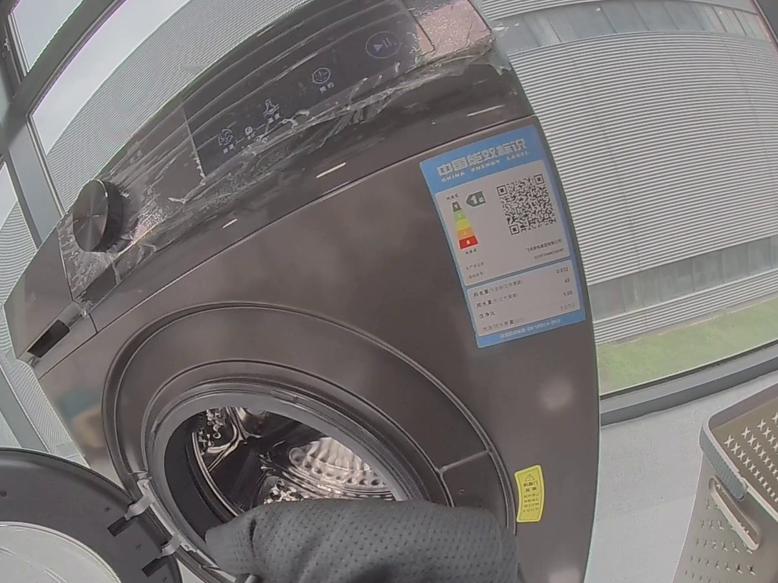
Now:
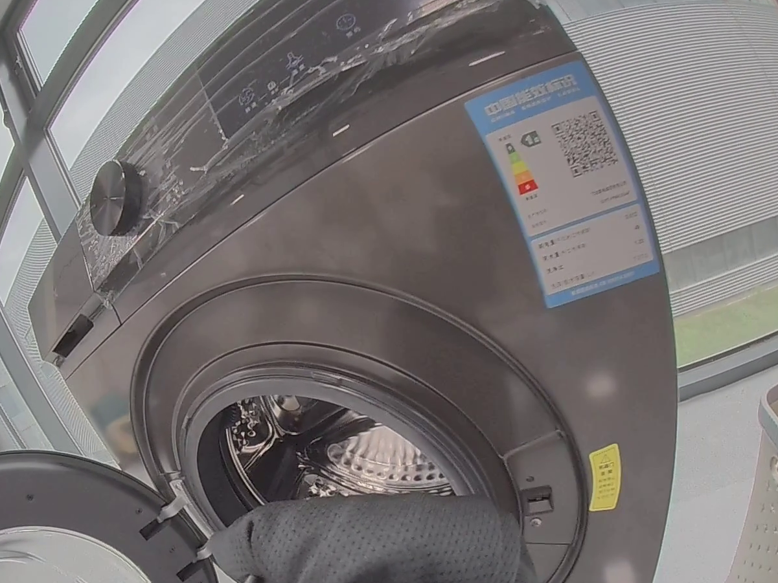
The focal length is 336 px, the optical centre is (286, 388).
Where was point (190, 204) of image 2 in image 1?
[167, 231]
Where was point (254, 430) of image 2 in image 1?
[220, 432]
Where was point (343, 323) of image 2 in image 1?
[300, 348]
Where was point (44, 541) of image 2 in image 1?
[16, 536]
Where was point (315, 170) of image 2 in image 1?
[282, 213]
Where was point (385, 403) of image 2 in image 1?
[334, 420]
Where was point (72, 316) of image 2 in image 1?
[49, 320]
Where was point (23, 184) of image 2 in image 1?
[0, 169]
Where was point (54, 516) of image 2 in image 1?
[26, 511]
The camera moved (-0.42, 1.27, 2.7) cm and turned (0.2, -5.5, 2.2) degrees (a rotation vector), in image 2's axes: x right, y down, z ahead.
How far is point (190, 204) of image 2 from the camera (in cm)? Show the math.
Same point in image 1: (167, 231)
Lens distortion: too large to triangulate
Estimated depth ~ 20.1 cm
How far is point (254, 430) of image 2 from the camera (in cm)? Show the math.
Same point in image 1: (220, 432)
Lens distortion: small
Corrected for the turn = (220, 432) rotated by (-0.2, 5.5, -2.2) degrees = (255, 434)
Shift in y = 434 - 430 = 4 px, too small to triangulate
Estimated depth ~ 66.5 cm
